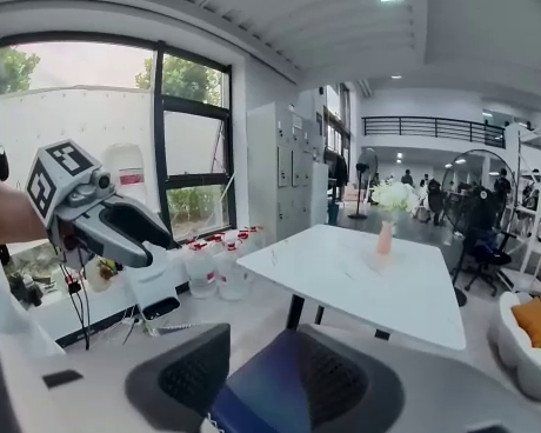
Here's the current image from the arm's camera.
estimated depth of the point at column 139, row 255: 0.16 metres.
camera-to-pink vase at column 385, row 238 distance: 0.66 metres.
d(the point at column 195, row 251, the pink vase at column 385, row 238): 1.40 metres.
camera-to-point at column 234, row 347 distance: 0.96 metres.
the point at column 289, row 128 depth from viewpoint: 1.94 metres.
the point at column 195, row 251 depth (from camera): 1.45 metres.
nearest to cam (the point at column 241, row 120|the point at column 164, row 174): The point at column 164, row 174.
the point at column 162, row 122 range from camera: 1.47 metres.
